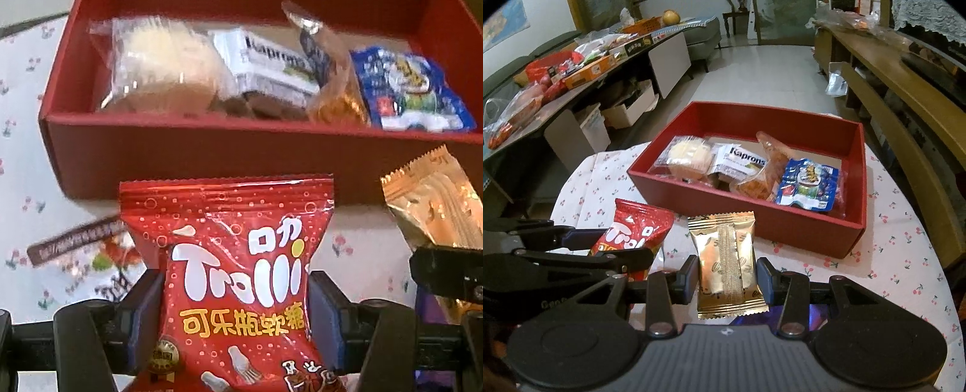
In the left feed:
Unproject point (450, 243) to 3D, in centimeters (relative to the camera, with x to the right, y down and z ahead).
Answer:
(8.0, 1.9, 17.1)

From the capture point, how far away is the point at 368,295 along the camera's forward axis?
0.851ft

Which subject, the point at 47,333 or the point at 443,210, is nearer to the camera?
the point at 47,333

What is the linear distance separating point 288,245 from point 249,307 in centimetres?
2.6

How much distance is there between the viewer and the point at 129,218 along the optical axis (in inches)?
6.34

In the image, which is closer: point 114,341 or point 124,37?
point 114,341

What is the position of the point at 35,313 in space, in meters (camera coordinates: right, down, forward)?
(-0.106, 0.061, 0.226)

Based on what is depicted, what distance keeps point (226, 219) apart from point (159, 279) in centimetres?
3.3

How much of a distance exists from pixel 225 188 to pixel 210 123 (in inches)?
2.55

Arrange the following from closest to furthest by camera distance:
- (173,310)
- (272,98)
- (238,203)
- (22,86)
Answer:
(173,310) → (238,203) → (272,98) → (22,86)

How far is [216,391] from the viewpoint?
131 millimetres

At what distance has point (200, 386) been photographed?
0.132 meters

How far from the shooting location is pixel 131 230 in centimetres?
16.2

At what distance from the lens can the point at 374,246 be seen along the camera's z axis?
278 mm

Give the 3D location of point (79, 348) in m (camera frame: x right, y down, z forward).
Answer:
(-0.030, 0.029, 0.083)

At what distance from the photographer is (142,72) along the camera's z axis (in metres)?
0.238

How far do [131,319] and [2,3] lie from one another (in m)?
0.939

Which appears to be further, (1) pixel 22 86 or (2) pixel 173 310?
(1) pixel 22 86

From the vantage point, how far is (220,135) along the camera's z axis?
0.741 feet

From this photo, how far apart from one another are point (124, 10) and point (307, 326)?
1.022ft

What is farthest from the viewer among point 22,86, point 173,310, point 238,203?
point 22,86

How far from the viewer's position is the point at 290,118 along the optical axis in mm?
295

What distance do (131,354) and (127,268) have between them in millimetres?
140
